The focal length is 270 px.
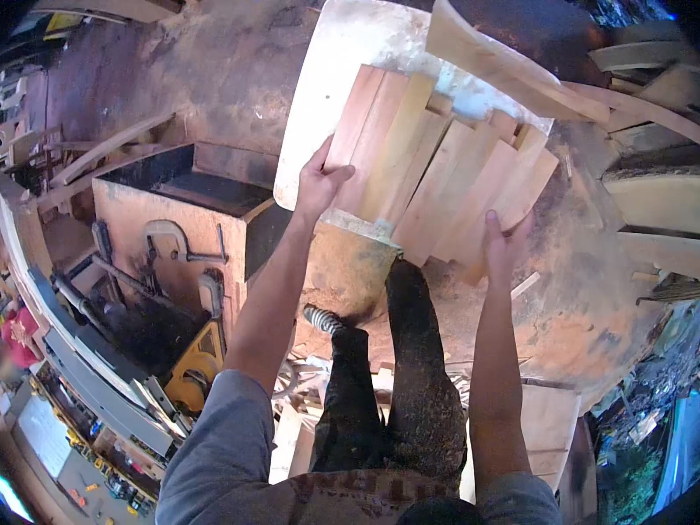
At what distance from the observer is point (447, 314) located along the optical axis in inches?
47.10

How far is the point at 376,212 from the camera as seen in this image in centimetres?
47.9

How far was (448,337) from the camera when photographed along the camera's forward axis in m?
1.249

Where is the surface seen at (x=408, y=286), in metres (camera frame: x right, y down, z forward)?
(0.175, 0.070, 0.789)

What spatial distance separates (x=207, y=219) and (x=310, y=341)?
1.132 m

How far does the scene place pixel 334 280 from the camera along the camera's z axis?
1.231 m

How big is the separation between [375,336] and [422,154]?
3.709ft

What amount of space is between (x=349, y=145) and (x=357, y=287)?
84.9 centimetres

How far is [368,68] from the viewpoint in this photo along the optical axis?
354 millimetres

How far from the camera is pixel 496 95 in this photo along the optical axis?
0.389 meters

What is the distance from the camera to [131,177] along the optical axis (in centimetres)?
70.2

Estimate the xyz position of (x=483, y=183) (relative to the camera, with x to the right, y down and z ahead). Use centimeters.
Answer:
(23.1, -13.8, 41.1)

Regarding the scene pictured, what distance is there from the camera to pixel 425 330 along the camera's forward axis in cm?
67.3

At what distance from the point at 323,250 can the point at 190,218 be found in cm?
69.6

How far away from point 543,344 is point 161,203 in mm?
1771

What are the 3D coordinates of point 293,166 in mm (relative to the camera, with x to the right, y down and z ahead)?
(-122, -208, 545)

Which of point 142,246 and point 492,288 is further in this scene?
point 142,246

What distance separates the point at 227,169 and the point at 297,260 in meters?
0.883

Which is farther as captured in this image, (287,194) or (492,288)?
(287,194)

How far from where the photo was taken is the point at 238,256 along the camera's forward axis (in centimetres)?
52.2
